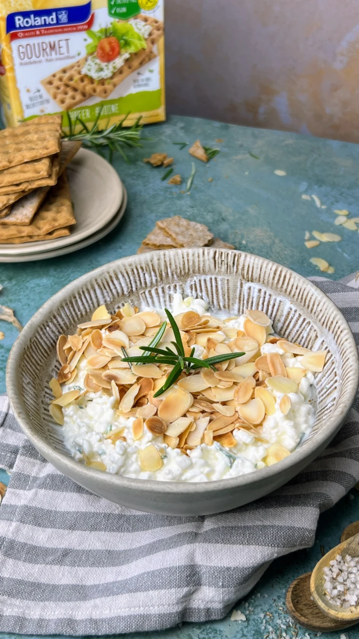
[request] Distance of the cottage cheese at (201, 457) from the lens?
a: 20 cm
b: 39 cm
c: 28 cm
[reply] b
[request] Let me know the depth of the toasted almond slice at (175, 405).
a: 68 cm
b: 41 cm
[reply] b
[request] Roughly how far is the toasted almond slice at (175, 405) from the green herb garnish at (175, 357) in the actual scene?
a: 3 cm
b: 1 cm
[reply] a
[request] Where along the depth axis is pixel (163, 451), counting from the camera?
a: 86 cm
b: 40 cm
[reply] b
[request] Estimate how far from the lens the green herb garnish at (175, 357) is.
a: 43 cm
b: 20 cm
[reply] a
